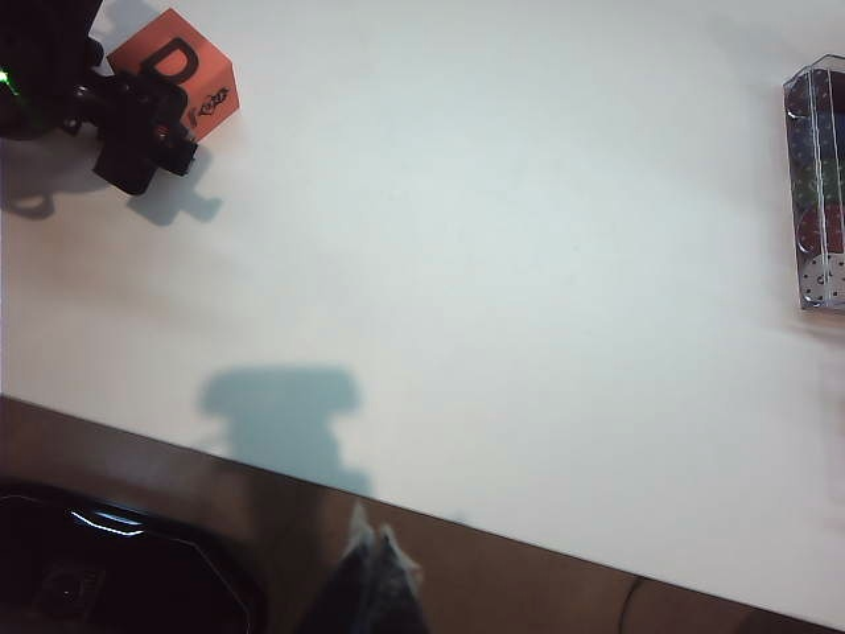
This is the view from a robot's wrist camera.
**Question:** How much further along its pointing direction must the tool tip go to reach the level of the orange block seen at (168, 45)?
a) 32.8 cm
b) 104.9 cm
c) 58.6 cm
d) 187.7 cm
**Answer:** a) 32.8 cm

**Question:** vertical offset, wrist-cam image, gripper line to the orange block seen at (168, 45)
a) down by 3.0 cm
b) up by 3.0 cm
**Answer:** b) up by 3.0 cm

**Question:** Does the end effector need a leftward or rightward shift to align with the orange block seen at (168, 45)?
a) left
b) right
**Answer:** a) left

